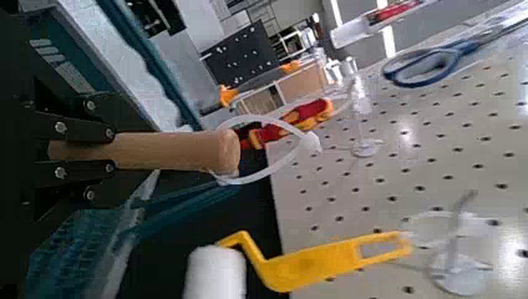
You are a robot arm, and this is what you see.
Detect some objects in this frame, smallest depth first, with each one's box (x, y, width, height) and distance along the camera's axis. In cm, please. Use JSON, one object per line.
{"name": "yellow paint roller handle", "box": [217, 232, 194, 61], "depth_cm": 17.4}
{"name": "white paint roller", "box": [183, 245, 62, 54], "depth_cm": 18.9}
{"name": "blue scissors", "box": [381, 19, 145, 69], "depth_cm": 27.5}
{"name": "black pegboard", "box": [202, 21, 77, 66], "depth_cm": 354.6}

